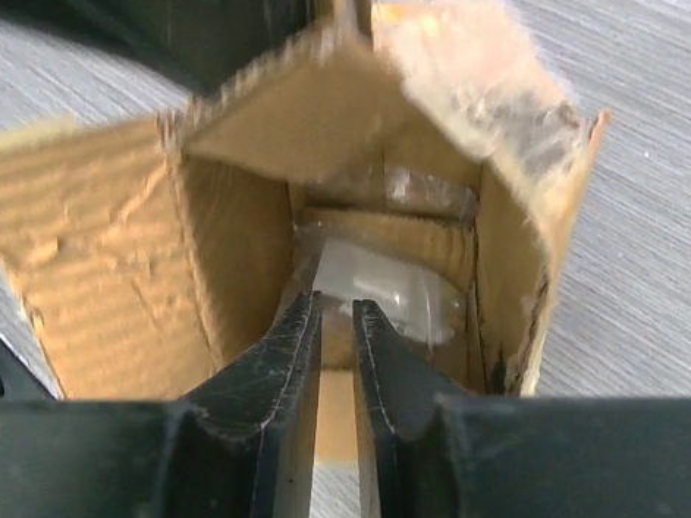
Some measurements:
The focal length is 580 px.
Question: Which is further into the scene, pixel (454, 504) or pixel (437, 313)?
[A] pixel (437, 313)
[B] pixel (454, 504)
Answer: A

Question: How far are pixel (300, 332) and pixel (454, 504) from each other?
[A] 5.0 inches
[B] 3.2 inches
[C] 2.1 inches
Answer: B

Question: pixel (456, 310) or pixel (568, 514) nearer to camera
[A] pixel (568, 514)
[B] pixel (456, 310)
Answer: A

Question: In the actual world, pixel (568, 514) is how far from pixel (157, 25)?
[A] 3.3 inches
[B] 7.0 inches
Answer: A

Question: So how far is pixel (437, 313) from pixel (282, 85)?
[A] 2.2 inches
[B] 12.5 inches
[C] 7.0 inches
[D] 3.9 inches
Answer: D

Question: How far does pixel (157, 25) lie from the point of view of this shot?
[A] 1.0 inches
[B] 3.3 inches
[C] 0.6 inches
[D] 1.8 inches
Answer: B

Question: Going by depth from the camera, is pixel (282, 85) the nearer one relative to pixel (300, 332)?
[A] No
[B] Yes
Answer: B

